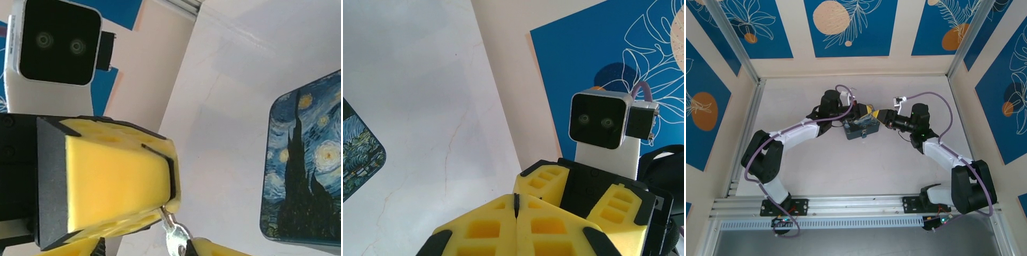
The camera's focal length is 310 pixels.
Query: how much do we shift the wrist sideways to center the fingers on the square swirl-painted box at pixel (330, 174)
Roughly is fine.
Result: Right: 13 cm
Query: Forward distance along the tool axis, fingertips to the square swirl-painted box at pixel (330, 174)? Roughly is fine.
Result: 11 cm
